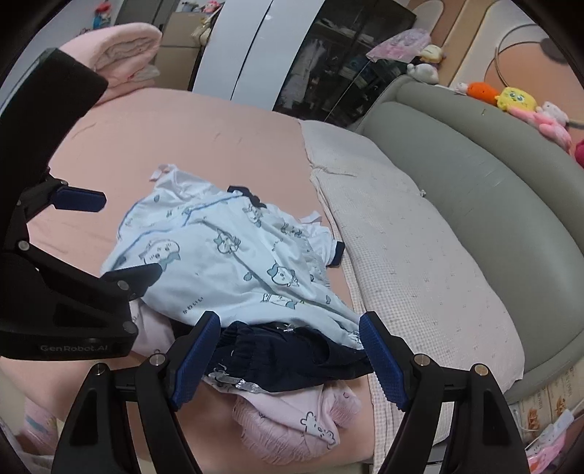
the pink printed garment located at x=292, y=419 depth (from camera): 119 millimetres
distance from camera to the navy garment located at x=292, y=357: 143 millimetres
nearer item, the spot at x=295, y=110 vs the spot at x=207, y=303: the spot at x=207, y=303
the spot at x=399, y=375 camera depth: 66 millimetres
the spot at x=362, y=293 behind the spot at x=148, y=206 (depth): 63 millimetres
